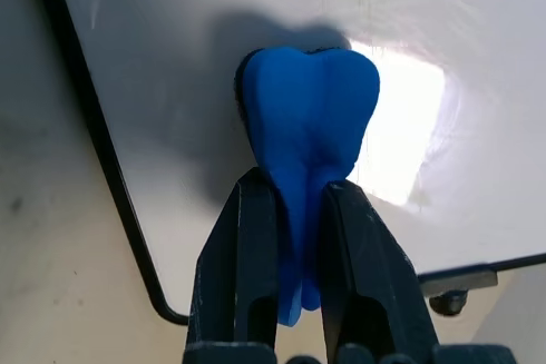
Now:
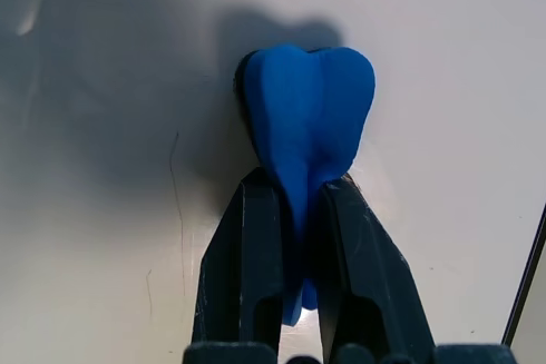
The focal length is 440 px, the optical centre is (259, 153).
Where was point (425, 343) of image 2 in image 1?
on the gripper
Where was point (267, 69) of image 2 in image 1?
moved
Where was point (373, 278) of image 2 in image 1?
on the gripper
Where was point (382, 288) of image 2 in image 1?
on the gripper
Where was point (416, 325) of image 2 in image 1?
on the gripper
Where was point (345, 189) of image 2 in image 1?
on the gripper
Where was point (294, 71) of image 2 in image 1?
moved
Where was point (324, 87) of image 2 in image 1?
moved
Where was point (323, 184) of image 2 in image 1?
on the gripper
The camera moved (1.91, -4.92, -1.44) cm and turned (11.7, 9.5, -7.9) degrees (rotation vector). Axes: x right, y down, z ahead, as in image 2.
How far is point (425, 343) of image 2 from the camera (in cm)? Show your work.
In image 1: it moves with the camera, so can't triangulate
Depth ≈ 7.4 cm
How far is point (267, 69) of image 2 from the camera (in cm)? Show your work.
In image 1: it moved, so can't triangulate
Depth ≈ 10.5 cm
